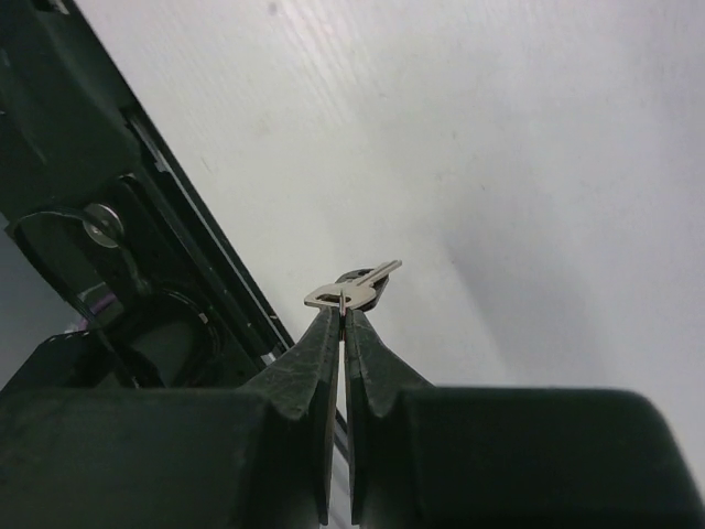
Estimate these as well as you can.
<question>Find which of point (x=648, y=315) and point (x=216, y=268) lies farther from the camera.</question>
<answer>point (x=216, y=268)</answer>
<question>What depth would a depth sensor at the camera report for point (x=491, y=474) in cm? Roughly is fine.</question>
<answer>3cm</answer>
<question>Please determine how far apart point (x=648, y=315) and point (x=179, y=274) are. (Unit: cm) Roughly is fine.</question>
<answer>27cm</answer>
